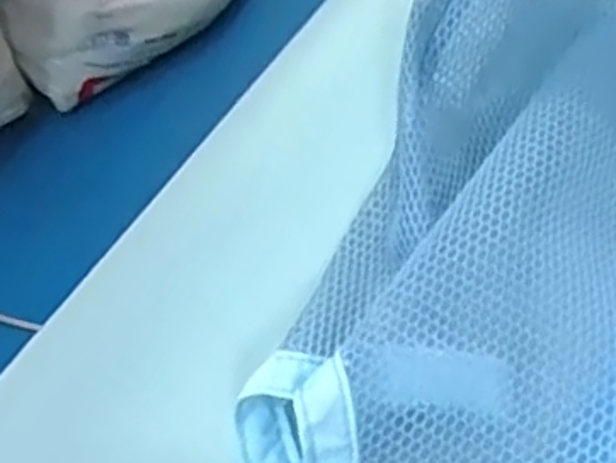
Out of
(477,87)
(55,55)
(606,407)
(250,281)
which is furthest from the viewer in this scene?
(55,55)

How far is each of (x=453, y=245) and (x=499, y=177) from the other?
1.34 inches

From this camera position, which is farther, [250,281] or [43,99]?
[43,99]

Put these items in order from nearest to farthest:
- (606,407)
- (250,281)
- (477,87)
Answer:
(606,407) → (477,87) → (250,281)

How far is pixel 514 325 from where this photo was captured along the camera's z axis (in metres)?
0.355

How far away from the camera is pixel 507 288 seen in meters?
0.359

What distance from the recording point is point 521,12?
0.378 m

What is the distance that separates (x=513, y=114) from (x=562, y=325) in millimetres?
85

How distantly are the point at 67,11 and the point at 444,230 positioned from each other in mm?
949

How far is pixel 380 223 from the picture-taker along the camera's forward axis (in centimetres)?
37.0

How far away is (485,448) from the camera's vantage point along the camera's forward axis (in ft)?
1.092

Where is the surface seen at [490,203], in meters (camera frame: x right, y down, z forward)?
(0.070, -0.011, 0.366)

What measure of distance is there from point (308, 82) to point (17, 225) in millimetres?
996

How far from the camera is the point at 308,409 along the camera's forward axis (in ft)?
1.036

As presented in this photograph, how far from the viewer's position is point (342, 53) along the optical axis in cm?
45.7

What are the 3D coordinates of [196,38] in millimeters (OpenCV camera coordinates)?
(-162, -281, 1371)

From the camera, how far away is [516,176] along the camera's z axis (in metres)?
0.371

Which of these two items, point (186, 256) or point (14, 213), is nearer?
point (186, 256)

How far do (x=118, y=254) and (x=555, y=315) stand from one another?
172 mm

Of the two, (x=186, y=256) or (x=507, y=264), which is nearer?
(x=507, y=264)

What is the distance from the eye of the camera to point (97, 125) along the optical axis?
138.2 centimetres

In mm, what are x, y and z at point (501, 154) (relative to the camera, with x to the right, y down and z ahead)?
(76, -30, 372)
